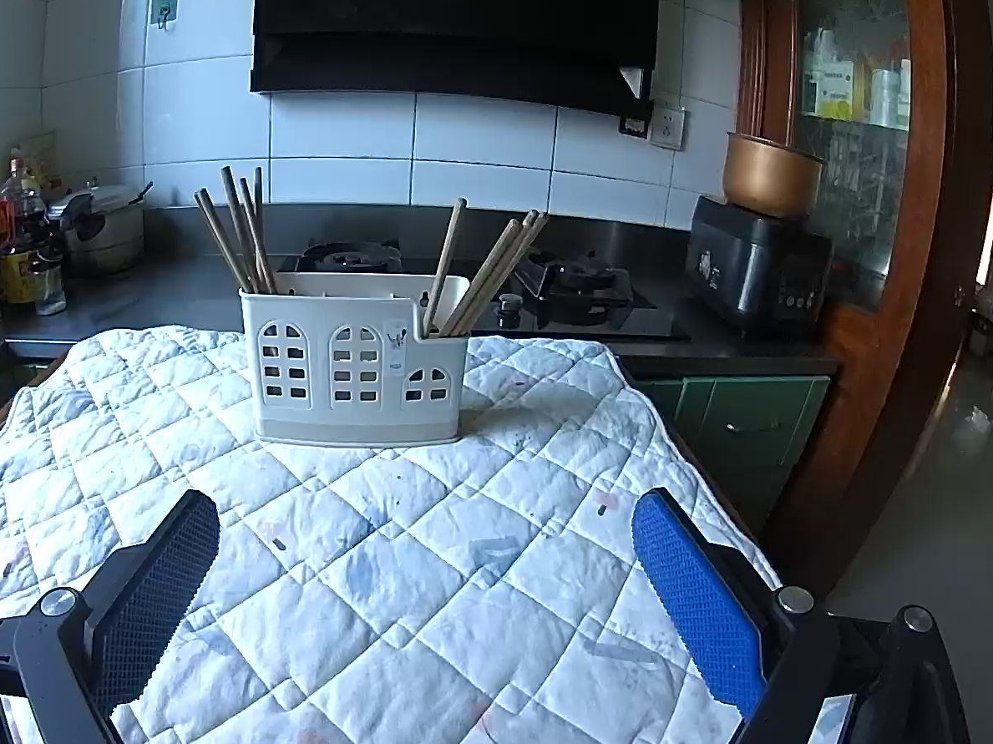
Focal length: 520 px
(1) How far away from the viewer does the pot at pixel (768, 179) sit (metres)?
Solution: 0.772 m
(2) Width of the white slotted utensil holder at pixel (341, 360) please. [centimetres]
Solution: 18.7 cm
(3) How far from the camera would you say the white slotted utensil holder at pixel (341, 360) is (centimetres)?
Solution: 42.9 cm
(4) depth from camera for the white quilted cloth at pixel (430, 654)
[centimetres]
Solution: 26.9 cm
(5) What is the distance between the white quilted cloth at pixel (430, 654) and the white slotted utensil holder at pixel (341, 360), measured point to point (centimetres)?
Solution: 24.6 cm
